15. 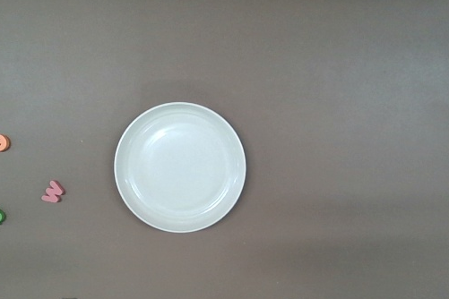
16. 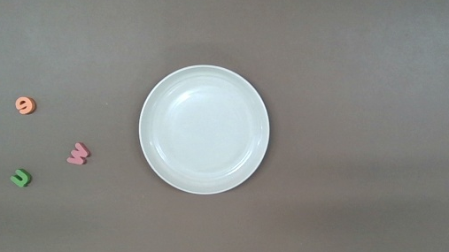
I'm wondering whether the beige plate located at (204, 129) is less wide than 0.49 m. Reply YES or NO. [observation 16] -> YES
